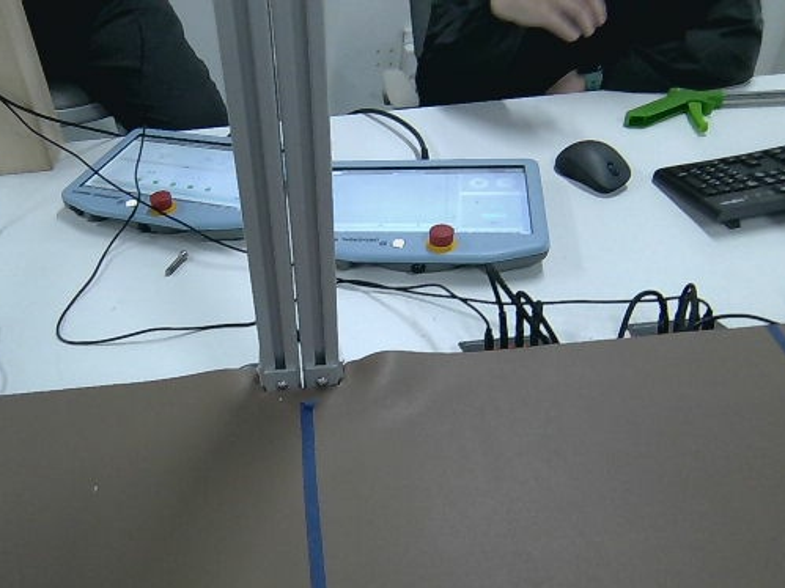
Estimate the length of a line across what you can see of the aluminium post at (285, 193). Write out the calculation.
Actual size ≈ 6.0 cm
Edge pixels: (240, 196), (331, 190)
Size in pixels = √((331 − 240)² + (196 − 190)²) = 91 px
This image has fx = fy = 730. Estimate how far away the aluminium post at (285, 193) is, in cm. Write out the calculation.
Depth = focal length × actual size ÷ size in pixels = 730 × 6.0 ÷ 91 = 48.1 cm
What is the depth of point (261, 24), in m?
0.418
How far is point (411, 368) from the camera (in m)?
0.608
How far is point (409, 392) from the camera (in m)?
0.591
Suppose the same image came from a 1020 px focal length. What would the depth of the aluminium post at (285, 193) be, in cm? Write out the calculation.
Depth = focal length × actual size ÷ size in pixels = 1020 × 6.0 ÷ 91 = 67.3 cm
